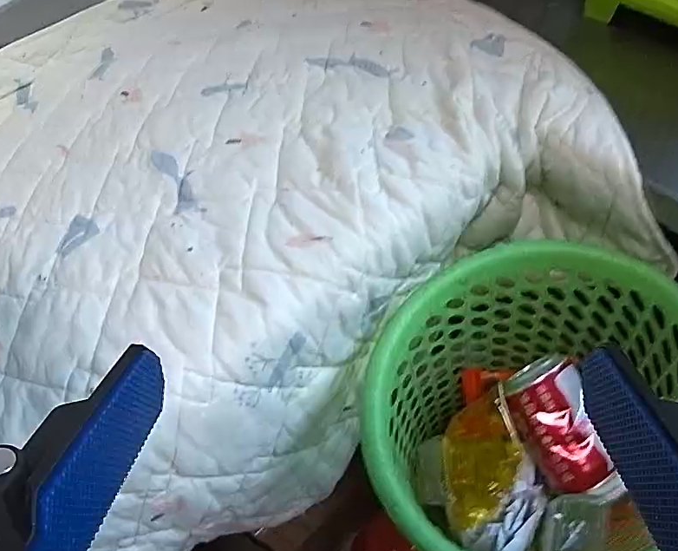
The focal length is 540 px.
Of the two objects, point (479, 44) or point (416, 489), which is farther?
point (479, 44)

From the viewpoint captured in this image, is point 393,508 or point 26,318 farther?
point 26,318

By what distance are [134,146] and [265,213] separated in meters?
0.171

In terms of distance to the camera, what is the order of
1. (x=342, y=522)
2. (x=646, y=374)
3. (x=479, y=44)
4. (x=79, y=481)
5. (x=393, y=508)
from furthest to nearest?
1. (x=342, y=522)
2. (x=479, y=44)
3. (x=646, y=374)
4. (x=393, y=508)
5. (x=79, y=481)

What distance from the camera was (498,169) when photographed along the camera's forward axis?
1.286 feet

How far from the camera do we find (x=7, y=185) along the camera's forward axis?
0.442 meters

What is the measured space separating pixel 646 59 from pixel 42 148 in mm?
625

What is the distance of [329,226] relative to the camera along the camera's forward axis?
1.156 ft

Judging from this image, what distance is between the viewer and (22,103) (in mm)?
545

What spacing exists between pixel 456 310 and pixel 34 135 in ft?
1.507

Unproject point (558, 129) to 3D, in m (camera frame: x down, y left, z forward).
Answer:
(-0.112, -0.175, 0.387)

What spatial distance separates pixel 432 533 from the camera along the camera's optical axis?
28.5 centimetres

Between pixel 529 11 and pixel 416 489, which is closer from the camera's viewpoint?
pixel 416 489

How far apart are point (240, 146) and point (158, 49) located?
257mm

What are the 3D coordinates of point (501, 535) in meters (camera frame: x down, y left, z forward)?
(0.201, -0.118, 0.358)

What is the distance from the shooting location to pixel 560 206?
42.3 centimetres

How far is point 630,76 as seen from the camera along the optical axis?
431 millimetres

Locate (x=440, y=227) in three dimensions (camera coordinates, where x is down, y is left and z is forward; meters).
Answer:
(-0.034, -0.072, 0.377)

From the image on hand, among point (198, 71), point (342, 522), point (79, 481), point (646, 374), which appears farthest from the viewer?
point (342, 522)

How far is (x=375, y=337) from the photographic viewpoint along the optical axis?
0.383m

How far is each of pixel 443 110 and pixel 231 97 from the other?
200mm

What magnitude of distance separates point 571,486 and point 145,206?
0.400 m

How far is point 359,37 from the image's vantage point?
1.680 feet
